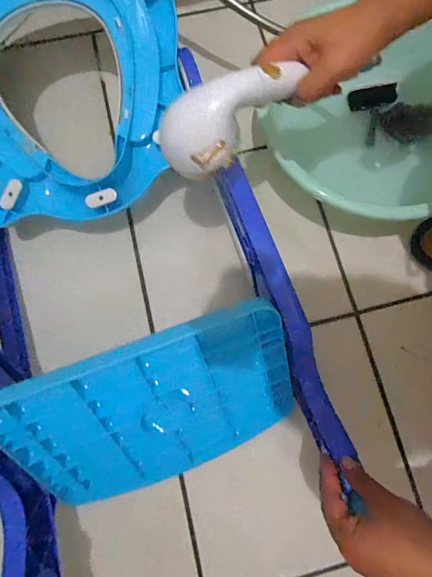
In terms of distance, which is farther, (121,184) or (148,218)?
(148,218)

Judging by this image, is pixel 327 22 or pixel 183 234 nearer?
pixel 327 22

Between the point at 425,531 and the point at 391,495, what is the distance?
3.6cm

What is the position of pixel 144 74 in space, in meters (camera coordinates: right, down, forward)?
(-0.095, -0.294, 0.473)

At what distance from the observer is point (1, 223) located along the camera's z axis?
1.595 feet

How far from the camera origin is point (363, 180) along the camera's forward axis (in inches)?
22.72

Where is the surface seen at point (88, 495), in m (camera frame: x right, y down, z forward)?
(-0.152, 0.242, 0.472)

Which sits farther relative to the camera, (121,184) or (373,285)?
(373,285)

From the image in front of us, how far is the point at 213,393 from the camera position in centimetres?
45.0

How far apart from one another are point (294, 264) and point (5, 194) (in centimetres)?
41.6

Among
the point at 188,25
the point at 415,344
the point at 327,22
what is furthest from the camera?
the point at 188,25

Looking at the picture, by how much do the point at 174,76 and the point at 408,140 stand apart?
0.391 meters

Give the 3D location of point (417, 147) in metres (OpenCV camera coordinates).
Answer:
(0.333, -0.238, 0.571)

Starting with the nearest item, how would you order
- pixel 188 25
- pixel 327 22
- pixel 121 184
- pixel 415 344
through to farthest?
pixel 327 22, pixel 121 184, pixel 415 344, pixel 188 25

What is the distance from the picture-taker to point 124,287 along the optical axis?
561mm

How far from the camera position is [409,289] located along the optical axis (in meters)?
0.564

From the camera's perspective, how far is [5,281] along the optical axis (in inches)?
20.33

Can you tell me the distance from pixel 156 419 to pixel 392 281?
40.3 centimetres

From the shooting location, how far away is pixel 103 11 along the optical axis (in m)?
0.456

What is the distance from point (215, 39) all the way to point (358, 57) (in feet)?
1.562

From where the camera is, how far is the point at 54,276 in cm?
56.4

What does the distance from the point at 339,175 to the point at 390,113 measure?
136mm

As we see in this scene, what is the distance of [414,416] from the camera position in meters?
0.546
